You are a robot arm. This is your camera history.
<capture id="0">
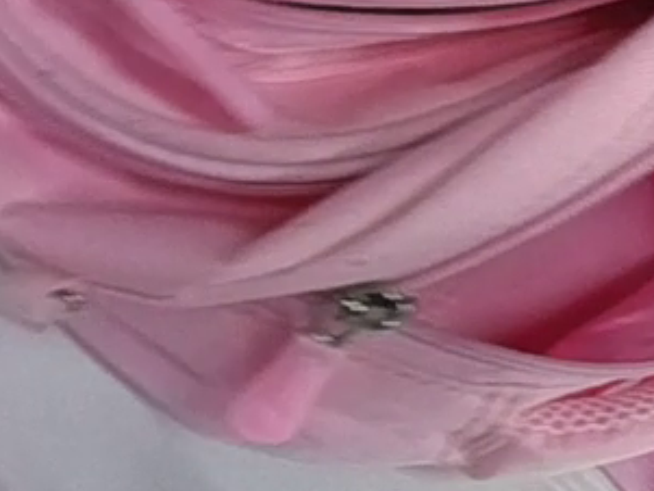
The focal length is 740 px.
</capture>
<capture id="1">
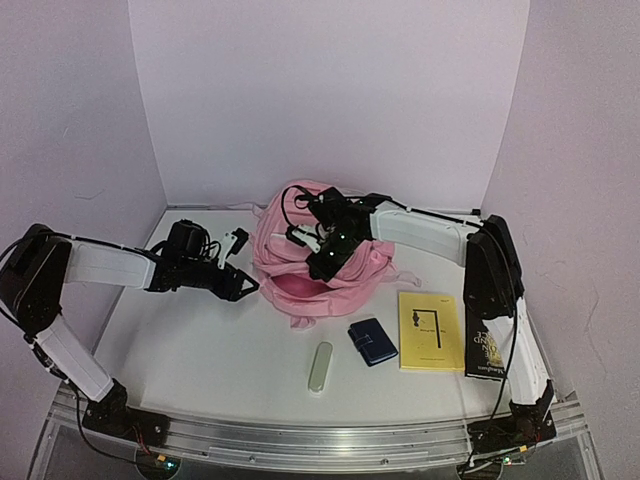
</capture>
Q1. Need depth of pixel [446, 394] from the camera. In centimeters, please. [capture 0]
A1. That's 14.5 centimeters.

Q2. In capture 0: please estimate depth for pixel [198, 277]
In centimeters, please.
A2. Roughly 11.2 centimeters from the viewpoint.

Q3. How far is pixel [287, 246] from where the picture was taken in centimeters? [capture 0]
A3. 11.0 centimeters, roughly.

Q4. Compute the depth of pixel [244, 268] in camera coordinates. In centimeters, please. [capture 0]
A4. Estimated at 11.0 centimeters.

